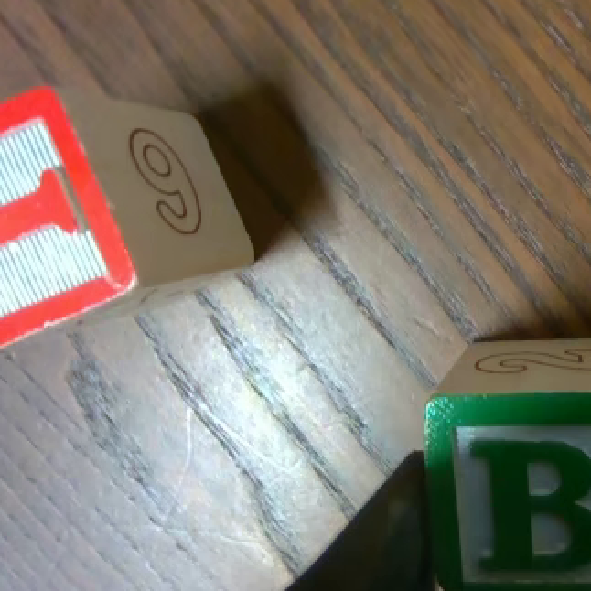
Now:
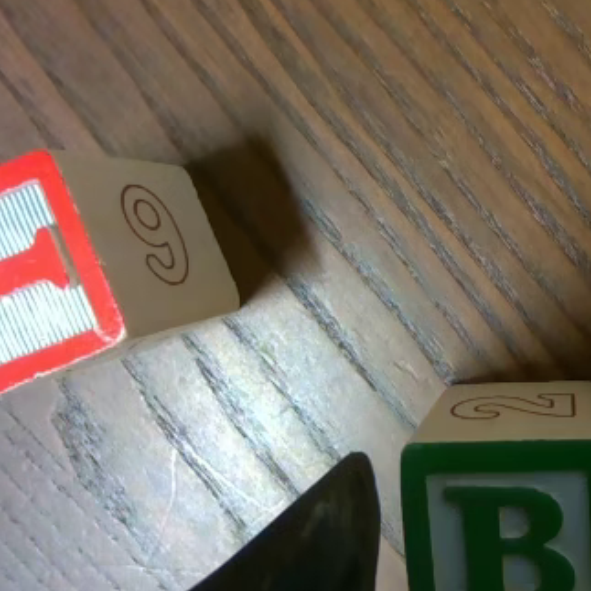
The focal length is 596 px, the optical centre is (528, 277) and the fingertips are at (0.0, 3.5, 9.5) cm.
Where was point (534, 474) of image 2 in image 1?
[564, 428]
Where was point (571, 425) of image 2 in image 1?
out of view
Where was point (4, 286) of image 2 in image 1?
[10, 231]
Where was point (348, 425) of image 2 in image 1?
[366, 384]
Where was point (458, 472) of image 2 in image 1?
[485, 426]
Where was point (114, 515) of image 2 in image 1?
[130, 474]
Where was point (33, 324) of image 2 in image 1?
[42, 271]
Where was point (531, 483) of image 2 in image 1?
[561, 438]
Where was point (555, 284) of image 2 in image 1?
[582, 237]
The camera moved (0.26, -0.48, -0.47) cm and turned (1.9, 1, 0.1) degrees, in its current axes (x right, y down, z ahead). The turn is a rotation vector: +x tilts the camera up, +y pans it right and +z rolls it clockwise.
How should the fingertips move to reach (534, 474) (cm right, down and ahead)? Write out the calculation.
Match in image 1: (564, 428)
Lens distortion: small
Without the rotation = (564, 428) rotated by (-1.9, -1, -0.1) degrees = (554, 449)
Disparity in y = 449 - 474 = -25 px
Pixels from centre = 449 - 277 = 172 px
Depth = (focal length * move down - pixels from centre * move ahead) / disparity = (596 * (-0.48) - 172 * (-0.47)) / (-25) = (-286.08 - (-80.84)) / (-25) = -205.24 / (-25) = 8.2 cm
Right of the camera = (x - centre x) * depth / focal length = (534 - 528) * 8.2 / 596 = 0.1 cm
Down from the camera = (y - centre y) * depth / focal length = (474 - 277) * 8.2 / 596 = 2.7 cm
Offset = (right, down, depth) - fingertips = (0.1, 2.7, 8.2) - (0.0, 3.5, 9.5) = (0.1, -0.8, -1.3) cm
If I closed now, would that point be between the fingertips? maybe
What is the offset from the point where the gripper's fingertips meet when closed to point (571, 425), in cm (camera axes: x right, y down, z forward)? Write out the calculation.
Match in image 1: out of view, so can't triangulate
Depth by eye ≈ 8.4 cm
Right of the camera = (x - centre x) * depth / focal length = (571 - 528) * 8.4 / 596 = 0.6 cm
Down from the camera = (y - centre y) * depth / focal length = (425 - 277) * 8.4 / 596 = 2.1 cm
Offset = (right, down, depth) - fingertips = (0.6, 2.1, 8.4) - (0.0, 3.5, 9.5) = (0.6, -1.4, -1.1) cm
If I closed now, would that point be between the fingertips? maybe
